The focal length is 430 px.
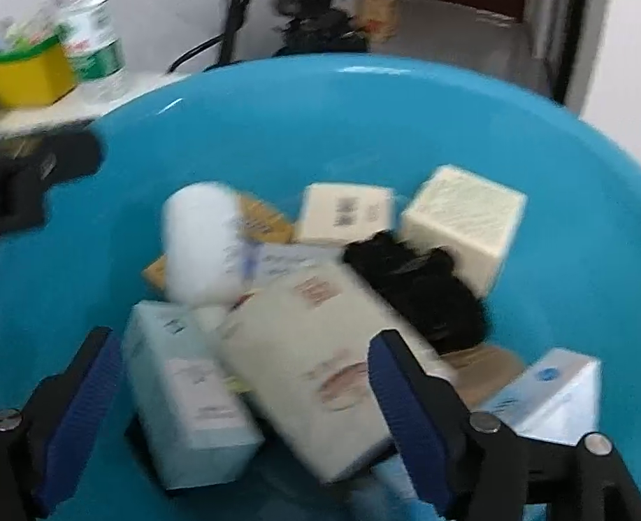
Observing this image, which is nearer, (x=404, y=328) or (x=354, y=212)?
(x=404, y=328)

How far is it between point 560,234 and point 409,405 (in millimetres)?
191

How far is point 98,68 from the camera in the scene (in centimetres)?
40.6

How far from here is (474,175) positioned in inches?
10.46

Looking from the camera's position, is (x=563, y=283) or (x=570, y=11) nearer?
(x=563, y=283)

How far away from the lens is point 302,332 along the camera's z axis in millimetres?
148

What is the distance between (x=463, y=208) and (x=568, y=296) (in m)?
0.081

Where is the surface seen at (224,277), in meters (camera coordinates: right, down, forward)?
(-0.044, 0.008, 0.193)

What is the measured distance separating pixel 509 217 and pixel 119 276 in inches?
8.54

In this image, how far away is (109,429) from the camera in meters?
0.164

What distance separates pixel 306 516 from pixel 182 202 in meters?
0.159

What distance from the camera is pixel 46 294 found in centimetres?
16.6

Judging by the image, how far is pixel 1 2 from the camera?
0.561m

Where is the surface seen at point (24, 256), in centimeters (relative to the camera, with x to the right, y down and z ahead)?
(-13.0, 0.1, 15.8)

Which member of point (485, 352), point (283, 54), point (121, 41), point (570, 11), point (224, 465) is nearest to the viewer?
point (224, 465)

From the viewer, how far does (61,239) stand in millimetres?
185

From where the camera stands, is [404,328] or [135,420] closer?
[404,328]

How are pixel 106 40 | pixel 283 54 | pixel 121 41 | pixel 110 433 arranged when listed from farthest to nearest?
pixel 283 54 → pixel 121 41 → pixel 106 40 → pixel 110 433

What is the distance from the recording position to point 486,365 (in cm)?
17.6

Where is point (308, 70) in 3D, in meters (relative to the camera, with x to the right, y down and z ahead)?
(-0.005, -0.128, 0.272)

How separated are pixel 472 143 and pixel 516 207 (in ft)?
0.201

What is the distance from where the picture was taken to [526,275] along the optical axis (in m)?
0.242

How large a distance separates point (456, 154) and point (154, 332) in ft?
0.700
